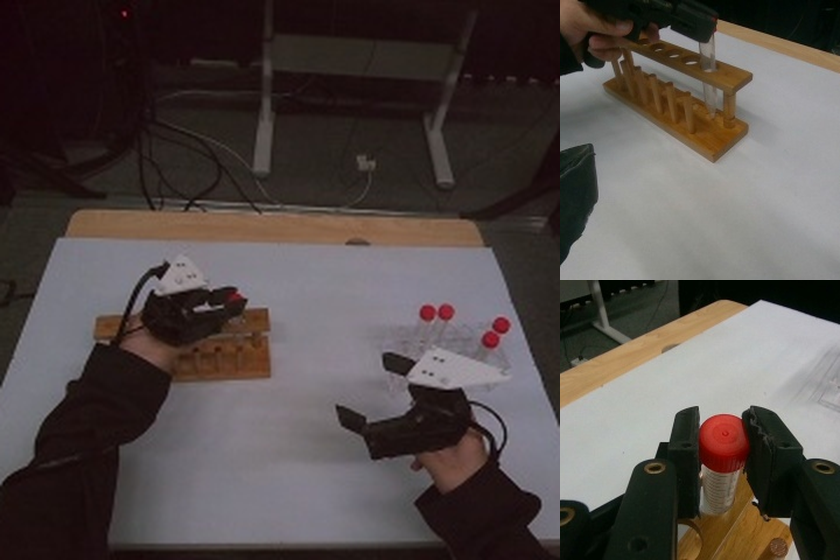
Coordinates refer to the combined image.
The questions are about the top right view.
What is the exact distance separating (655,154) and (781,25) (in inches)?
56.38

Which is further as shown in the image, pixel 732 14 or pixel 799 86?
pixel 732 14

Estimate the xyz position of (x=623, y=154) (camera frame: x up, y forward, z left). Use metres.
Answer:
(-0.018, 0.314, 0.095)

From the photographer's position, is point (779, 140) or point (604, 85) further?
point (604, 85)

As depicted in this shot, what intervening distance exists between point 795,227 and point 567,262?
0.206m

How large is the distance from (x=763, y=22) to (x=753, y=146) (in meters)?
1.380

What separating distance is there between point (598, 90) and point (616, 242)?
0.281 metres

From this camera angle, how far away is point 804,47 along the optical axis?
0.530 meters

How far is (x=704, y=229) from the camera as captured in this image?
9.33 inches

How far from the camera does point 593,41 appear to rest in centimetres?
27.4

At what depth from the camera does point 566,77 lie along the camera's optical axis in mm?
468

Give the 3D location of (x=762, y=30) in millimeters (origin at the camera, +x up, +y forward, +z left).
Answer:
(644, 1500, -368)

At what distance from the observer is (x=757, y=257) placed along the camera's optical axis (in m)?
0.216

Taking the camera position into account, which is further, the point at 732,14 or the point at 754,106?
the point at 732,14

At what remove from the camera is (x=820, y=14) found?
1461mm

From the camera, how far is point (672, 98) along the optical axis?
0.299 meters

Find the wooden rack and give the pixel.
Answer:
(680, 99)

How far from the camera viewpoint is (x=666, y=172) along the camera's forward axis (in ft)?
0.949
